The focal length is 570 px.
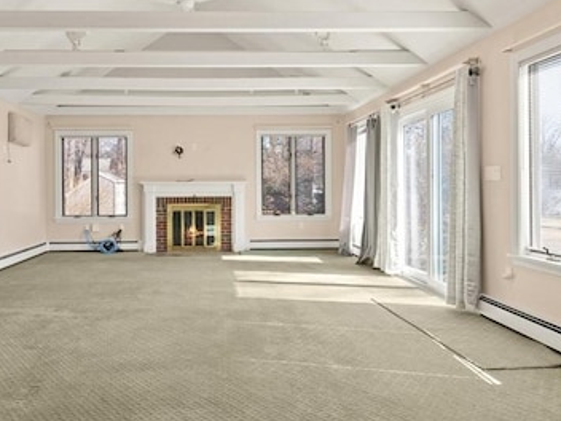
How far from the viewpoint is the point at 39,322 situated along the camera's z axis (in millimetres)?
4724

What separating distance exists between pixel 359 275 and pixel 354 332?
312 centimetres

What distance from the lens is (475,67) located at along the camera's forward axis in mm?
5408

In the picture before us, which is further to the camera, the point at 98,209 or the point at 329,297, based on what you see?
the point at 98,209

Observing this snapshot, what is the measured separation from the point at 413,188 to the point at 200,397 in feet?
16.5

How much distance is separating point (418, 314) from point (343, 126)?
5927 mm

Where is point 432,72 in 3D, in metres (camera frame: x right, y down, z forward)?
(1.68, -1.54, 6.53)

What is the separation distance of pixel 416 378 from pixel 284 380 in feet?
2.61

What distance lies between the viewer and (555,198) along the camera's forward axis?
4.48 meters

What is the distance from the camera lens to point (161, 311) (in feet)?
17.1

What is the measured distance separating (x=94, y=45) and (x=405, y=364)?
6.31 meters

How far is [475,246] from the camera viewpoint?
534 centimetres

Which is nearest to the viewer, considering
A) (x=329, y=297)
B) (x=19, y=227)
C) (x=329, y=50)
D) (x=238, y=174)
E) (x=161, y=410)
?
(x=161, y=410)

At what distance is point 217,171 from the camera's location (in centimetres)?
1051

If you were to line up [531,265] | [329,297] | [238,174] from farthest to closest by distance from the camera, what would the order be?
[238,174] → [329,297] → [531,265]

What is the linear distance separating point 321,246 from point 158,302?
551 cm

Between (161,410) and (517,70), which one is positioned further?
(517,70)

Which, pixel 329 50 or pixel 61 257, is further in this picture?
pixel 61 257

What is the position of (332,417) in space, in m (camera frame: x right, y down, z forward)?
(0.25, 1.02, 2.92)

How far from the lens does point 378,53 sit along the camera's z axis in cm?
642

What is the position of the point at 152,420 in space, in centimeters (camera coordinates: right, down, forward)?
(-63, 103, 281)

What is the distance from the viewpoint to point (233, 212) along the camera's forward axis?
10.4 meters

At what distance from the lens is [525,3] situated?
4489mm
